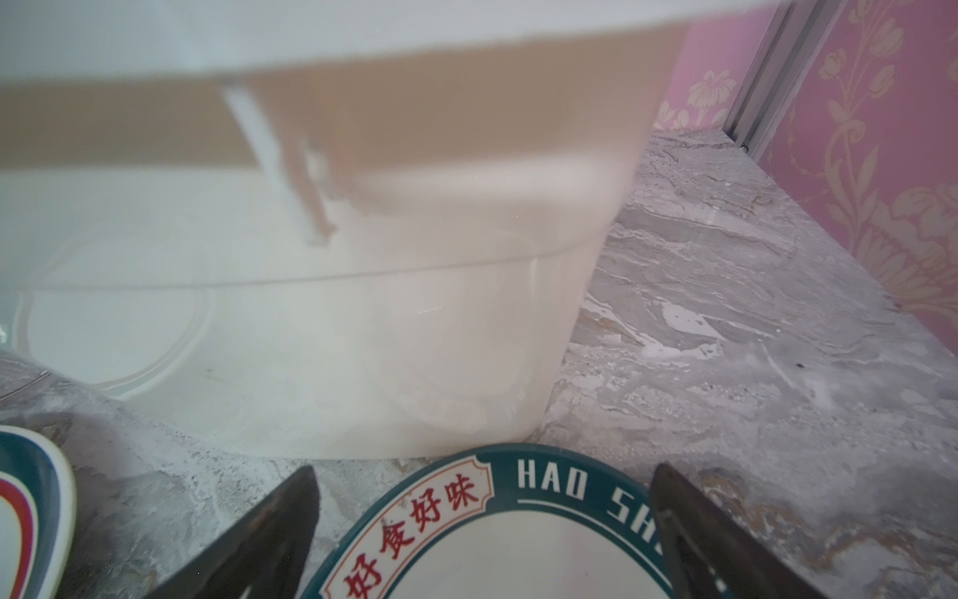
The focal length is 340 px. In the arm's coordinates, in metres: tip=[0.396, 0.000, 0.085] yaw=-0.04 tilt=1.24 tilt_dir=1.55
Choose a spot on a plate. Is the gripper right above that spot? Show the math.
Plate: at (514, 520)
Where the gripper would land: (487, 538)
Gap right in the image ≈ 0.012 m
Gap up in the image ≈ 0.005 m
Image right, in the arm's axes = (cos(yaw), sin(yaw)) = (cos(-0.04), sin(-0.04)) = (0.999, -0.040)
Image up, in the arm's axes = (-sin(yaw), cos(yaw)) = (0.040, 0.999)
Move = gap right × image right + gap up × image up = 0.012 × (0.999, -0.040) + 0.005 × (0.040, 0.999) = (0.012, 0.005) m
Target = tip + move = (0.396, 0.000) + (0.012, 0.005) = (0.408, 0.005) m
Distance to move = √(0.012² + 0.005²) = 0.013 m
Lined up (within 0.02 m)? 0.013 < 0.02, so yes
